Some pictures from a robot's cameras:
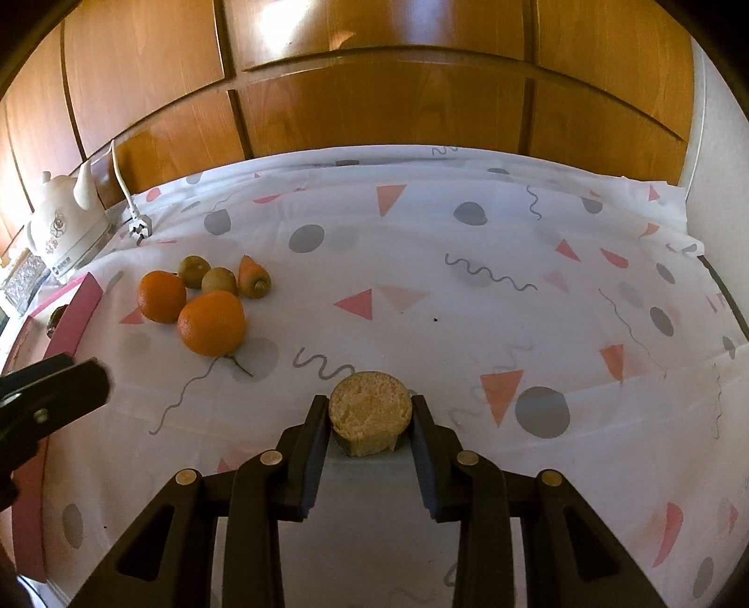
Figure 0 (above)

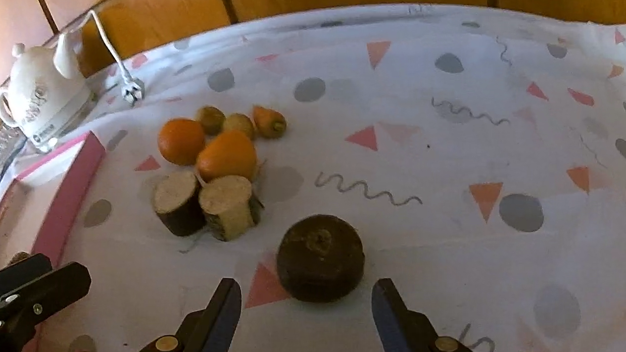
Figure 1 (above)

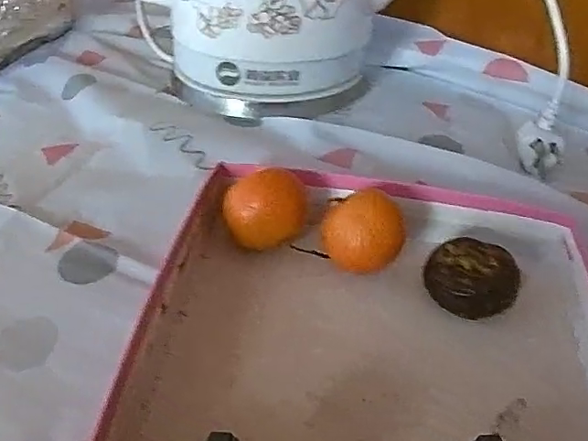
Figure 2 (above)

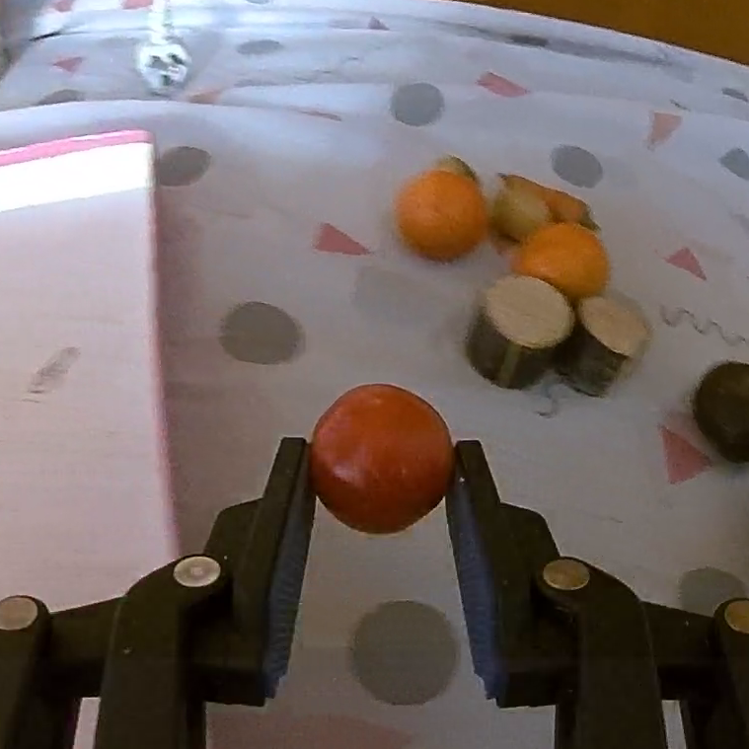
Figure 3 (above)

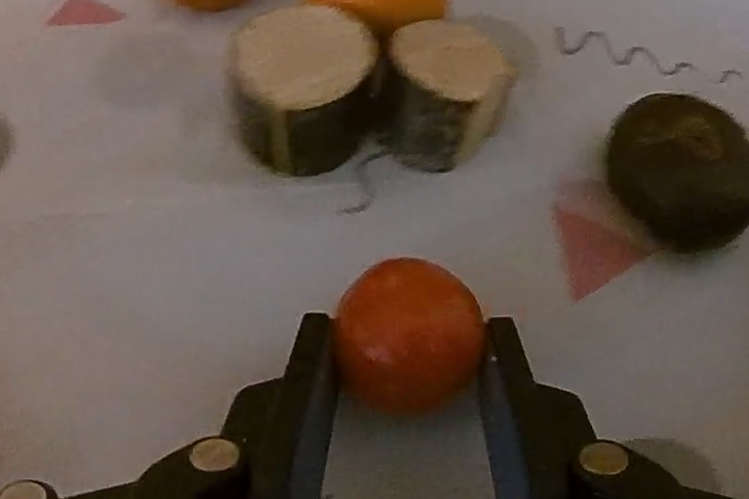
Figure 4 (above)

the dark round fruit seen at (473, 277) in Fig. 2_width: 4.5 centimetres
